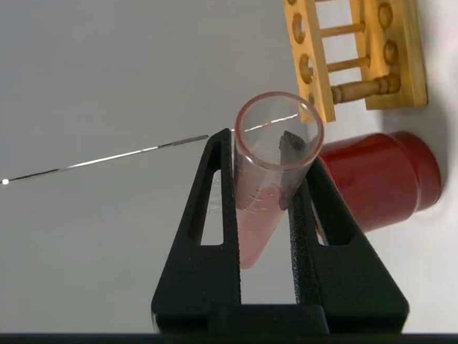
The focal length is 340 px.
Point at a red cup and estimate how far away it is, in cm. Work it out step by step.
Location: (380, 165)
Endpoints: (366, 135), (408, 217)
Span in pixels = √((408 − 366)² + (217 − 135)²) = 92 px
Real span ≈ 7.3 cm
Distance = focal length × real span / span in pixels = 340 × 7.3 / 92 = 27.0 cm
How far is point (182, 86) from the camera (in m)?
0.441
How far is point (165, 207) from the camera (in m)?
0.454
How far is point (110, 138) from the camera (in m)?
0.431
